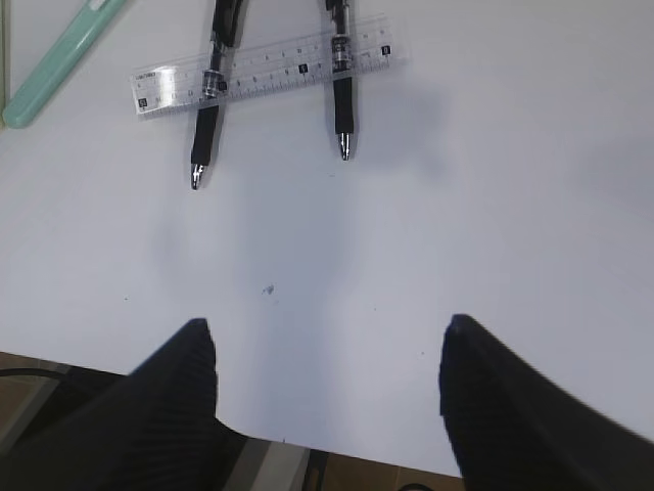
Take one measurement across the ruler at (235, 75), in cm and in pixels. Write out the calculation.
Actual size ≈ 16.4 cm
Edges: (133, 98), (397, 39)
Size in the image = √((397 - 133)² + (98 - 39)²) = 271 px
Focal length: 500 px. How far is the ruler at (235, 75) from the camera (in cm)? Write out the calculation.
Distance = focal length · actual size / size in the image = 500 · 16.4 / 271 = 30.3 cm
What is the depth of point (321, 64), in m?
0.30
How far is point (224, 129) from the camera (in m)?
0.32
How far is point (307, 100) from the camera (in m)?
0.31
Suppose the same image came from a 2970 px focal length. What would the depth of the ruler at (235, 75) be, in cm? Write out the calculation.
Distance = focal length · actual size / size in the image = 2970 · 16.4 / 271 = 179.7 cm
